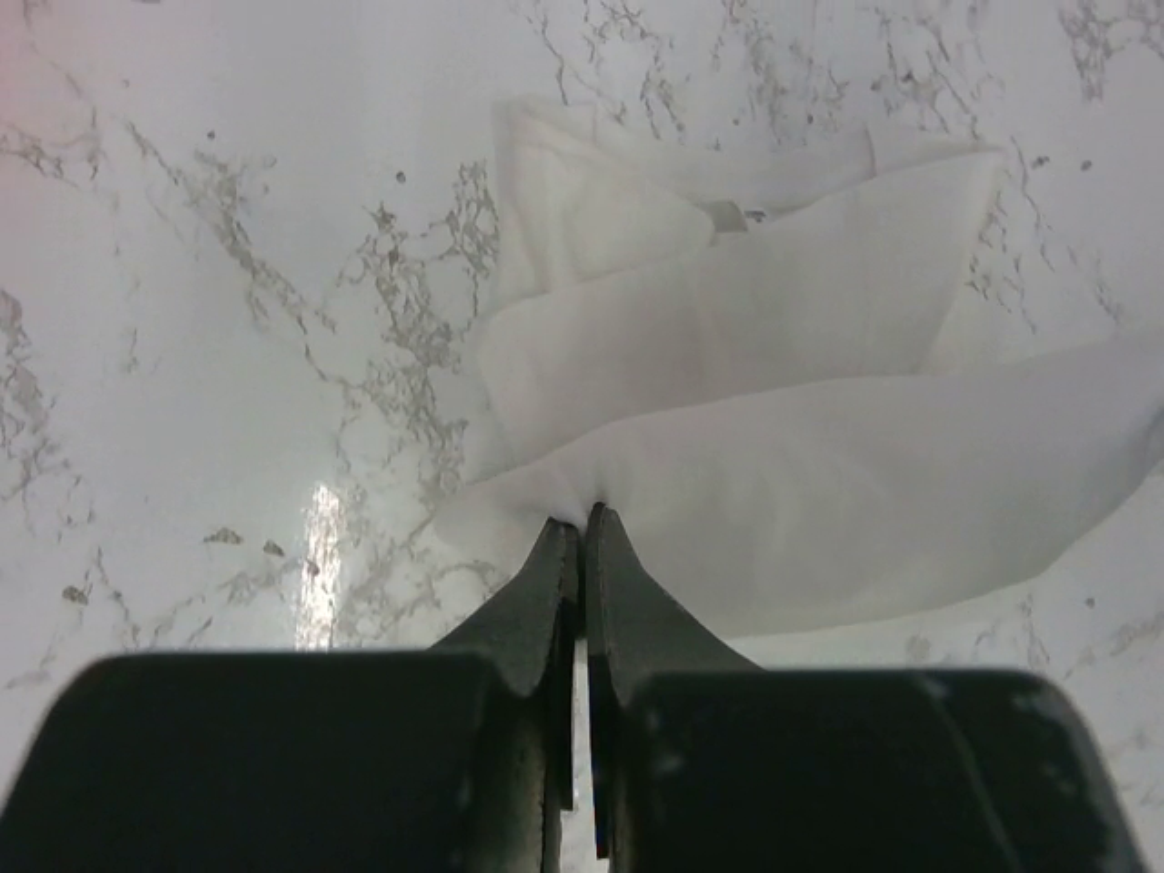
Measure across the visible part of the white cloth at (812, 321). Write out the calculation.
Real size ≈ 22.6 cm
Edge pixels: (788, 630), (827, 147)
Apparent size = √((827 − 788)² + (630 − 147)²) = 485 px
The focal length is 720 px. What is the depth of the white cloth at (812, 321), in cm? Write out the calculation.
Distance from the camera = focal length × real size / apparent size = 720 × 22.6 / 485 = 33.6 cm
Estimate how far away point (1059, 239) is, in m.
0.357
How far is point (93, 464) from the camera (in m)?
0.291
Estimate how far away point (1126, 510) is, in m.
0.360
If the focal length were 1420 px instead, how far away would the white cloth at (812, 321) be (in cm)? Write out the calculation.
Distance from the camera = focal length × real size / apparent size = 1420 × 22.6 / 485 = 66.2 cm
